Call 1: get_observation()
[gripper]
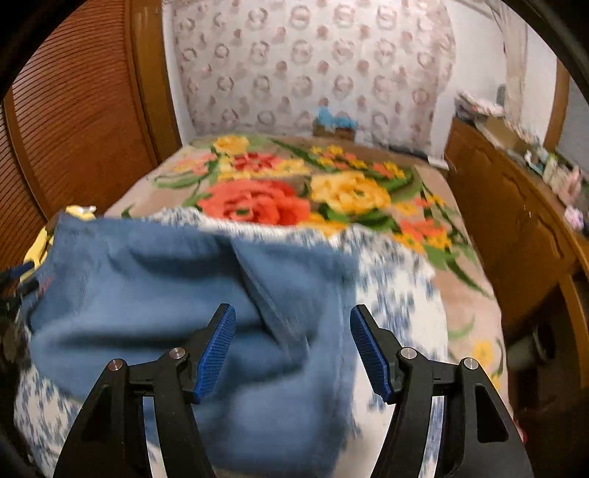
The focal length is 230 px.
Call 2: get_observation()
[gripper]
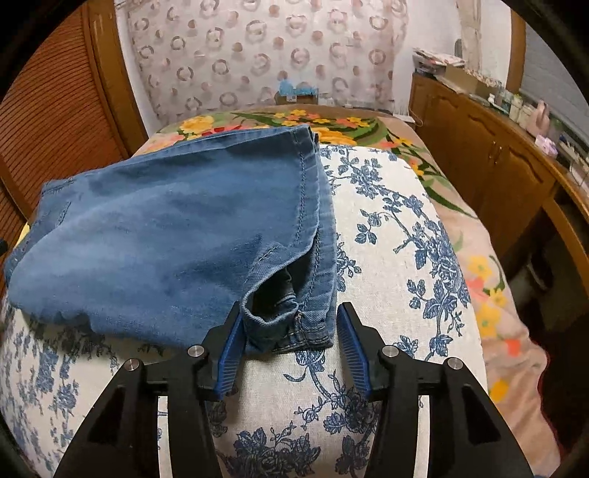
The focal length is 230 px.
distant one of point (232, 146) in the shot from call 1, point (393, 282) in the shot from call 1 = Point (232, 146) in the shot from call 1
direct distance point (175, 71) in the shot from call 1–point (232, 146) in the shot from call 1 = 123.6cm
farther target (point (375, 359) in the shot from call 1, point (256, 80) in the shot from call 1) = Point (256, 80) in the shot from call 1
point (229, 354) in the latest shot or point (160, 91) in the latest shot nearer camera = Point (229, 354) in the latest shot
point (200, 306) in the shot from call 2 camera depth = 12.3cm
